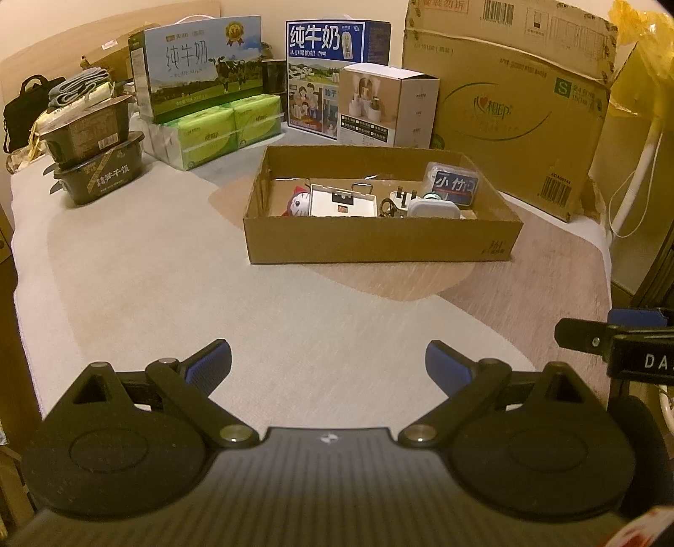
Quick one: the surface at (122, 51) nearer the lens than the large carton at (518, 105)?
No
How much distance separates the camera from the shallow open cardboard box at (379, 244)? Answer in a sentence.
Its depth is about 34.1 centimeters.
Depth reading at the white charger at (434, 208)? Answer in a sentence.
It's roughly 34.3 centimeters from the lens.
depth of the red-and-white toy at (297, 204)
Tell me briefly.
Approximately 37.6 centimeters.
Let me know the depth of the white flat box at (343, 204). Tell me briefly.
Looks like 38.5 centimeters.
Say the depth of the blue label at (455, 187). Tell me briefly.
Looks like 42.8 centimeters.
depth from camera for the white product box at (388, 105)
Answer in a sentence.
That's 44.4 centimeters.
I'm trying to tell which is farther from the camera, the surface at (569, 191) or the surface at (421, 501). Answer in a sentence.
The surface at (569, 191) is the more distant one.
